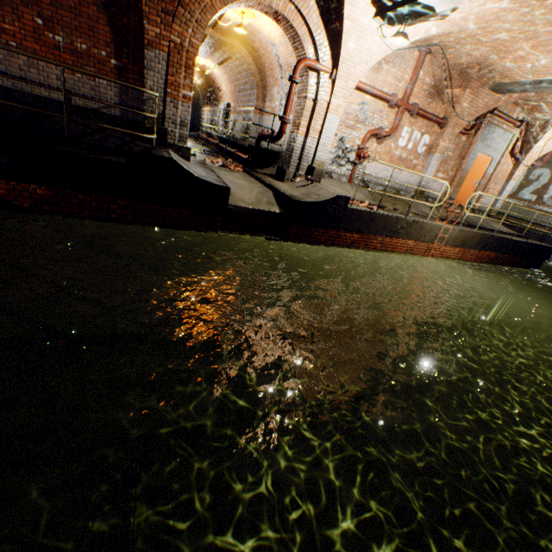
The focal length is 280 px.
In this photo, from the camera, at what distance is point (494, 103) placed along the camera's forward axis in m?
9.55

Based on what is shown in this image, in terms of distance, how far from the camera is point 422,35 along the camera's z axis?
7.20 meters

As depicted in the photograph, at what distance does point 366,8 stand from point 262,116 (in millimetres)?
7361

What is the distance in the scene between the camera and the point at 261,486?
5.82 metres

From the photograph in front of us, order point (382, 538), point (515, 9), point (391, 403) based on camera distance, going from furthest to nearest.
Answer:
1. point (391, 403)
2. point (515, 9)
3. point (382, 538)

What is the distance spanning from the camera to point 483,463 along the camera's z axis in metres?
7.72

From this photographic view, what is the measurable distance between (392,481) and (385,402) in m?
2.47

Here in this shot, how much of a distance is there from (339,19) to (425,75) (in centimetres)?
405

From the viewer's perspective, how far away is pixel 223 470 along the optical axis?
5887 mm

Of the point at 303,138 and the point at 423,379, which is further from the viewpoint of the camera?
the point at 423,379

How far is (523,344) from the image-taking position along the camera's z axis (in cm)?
1434

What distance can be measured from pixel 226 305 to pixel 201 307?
794mm

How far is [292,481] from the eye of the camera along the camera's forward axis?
6.07 metres

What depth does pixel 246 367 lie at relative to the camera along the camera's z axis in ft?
26.0

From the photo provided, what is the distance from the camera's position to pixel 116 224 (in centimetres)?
565

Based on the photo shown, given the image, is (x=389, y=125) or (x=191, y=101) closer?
(x=191, y=101)

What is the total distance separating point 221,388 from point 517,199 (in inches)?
980

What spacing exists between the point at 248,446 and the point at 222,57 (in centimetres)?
1845

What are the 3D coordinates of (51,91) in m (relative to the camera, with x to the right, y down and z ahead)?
(-5.01, -4.11, 6.16)

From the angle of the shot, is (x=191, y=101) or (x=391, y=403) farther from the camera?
(x=391, y=403)

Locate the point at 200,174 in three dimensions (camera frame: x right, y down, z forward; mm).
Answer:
(-1765, -2370, 6453)

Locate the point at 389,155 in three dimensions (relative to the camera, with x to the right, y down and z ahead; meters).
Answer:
(4.15, -4.40, 10.10)

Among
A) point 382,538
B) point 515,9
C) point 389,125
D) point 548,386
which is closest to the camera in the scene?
point 382,538
